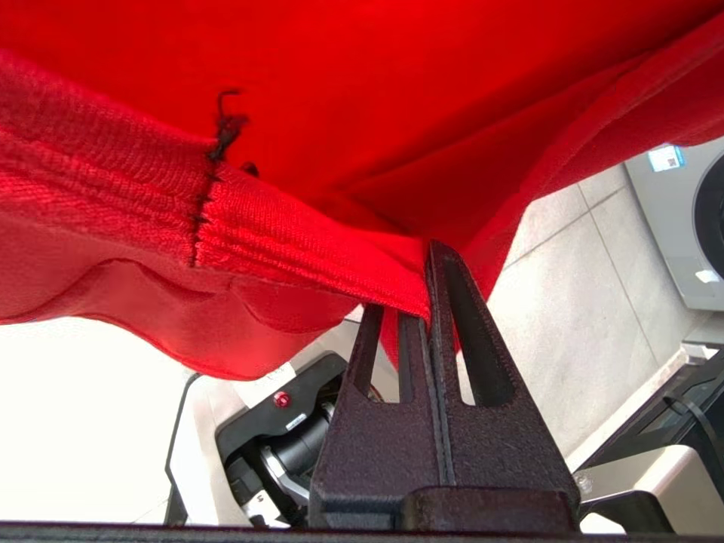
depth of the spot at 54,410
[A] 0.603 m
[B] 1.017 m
[B] 1.017 m
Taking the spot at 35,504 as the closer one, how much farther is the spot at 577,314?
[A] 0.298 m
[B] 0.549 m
[B] 0.549 m
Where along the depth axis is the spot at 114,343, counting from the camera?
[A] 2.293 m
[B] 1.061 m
[B] 1.061 m
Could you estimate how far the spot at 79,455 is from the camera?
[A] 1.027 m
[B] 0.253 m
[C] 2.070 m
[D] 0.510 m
[A] 1.027 m
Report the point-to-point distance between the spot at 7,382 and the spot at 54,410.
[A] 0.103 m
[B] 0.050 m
[A] 0.103 m
